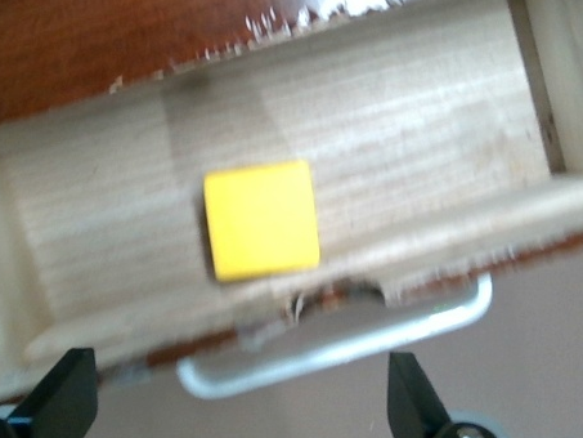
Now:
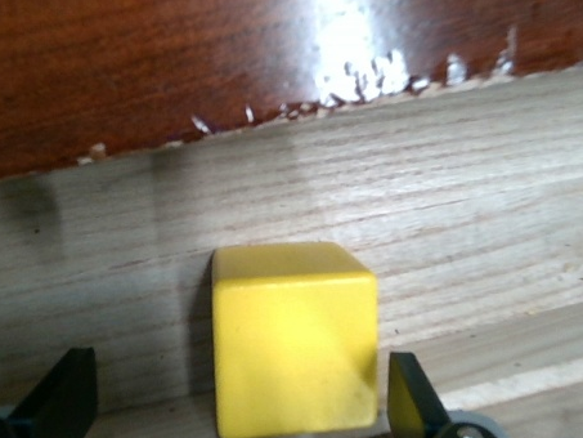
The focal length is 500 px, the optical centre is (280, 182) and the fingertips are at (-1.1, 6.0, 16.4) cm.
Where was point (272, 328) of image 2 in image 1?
[242, 204]
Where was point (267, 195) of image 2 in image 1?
[246, 131]
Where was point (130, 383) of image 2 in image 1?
[165, 269]
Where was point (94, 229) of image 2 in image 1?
[132, 166]
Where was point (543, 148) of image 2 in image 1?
[447, 77]
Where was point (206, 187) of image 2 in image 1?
[204, 130]
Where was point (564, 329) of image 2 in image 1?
[474, 206]
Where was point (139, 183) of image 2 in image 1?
[159, 131]
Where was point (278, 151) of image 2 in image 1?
[250, 99]
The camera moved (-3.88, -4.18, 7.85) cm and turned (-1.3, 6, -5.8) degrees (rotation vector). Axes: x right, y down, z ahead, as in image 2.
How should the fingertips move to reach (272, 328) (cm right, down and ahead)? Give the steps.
In image 1: (242, 204)
Lens distortion: small
Corrected for the turn = (242, 204) rotated by (1.3, -6, 5.8) degrees = (187, 186)
Shift in y = 186 − 328 = -142 px
Pixels from centre = 186 − 182 = 4 px
Depth = (focal length × move down − pixels from centre × move ahead) ÷ shift = (500 × (-4.18) − 4 × 7.85) ÷ (-142) = (-2090 − 31.4) ÷ (-142) = -2121.4 ÷ (-142) = 14.9 cm
Right of the camera = (x − centre x) × depth ÷ focal length = (272 − 280) × 14.9 ÷ 500 = -0.2 cm
Down from the camera = (y − centre y) × depth ÷ focal length = (328 − 182) × 14.9 ÷ 500 = 4.4 cm
Offset = (right, down, depth) − fingertips = (-0.2, 4.4, 14.9) − (-1.1, 6.0, 16.4) = (0.9, -1.6, -1.5) cm
Would closing now pinch that exact spot? maybe
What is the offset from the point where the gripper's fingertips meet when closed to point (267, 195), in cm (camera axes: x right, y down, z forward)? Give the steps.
In image 1: (246, 131)
Lens distortion: small
Corrected for the turn = (246, 131) rotated by (1.3, -6, 5.8) degrees = (199, 113)
Shift in y = 113 − 195 = -82 px
Pixels from centre = 113 − 182 = -69 px
Depth = (focal length × move down − pixels from centre × move ahead) ÷ shift = (500 × (-4.18) − (-69) × 7.85) ÷ (-82) = (-2090 − (-541.65)) ÷ (-82) = -1548.35 ÷ (-82) = 18.9 cm
Right of the camera = (x − centre x) × depth ÷ focal length = (267 − 280) × 18.9 ÷ 500 = -0.5 cm
Down from the camera = (y − centre y) × depth ÷ focal length = (195 − 182) × 18.9 ÷ 500 = 0.5 cm
Offset = (right, down, depth) − fingertips = (-0.5, 0.5, 18.9) − (-1.1, 6.0, 16.4) = (0.6, -5.5, 2.5) cm
Would closing now pinch that exact spot? no
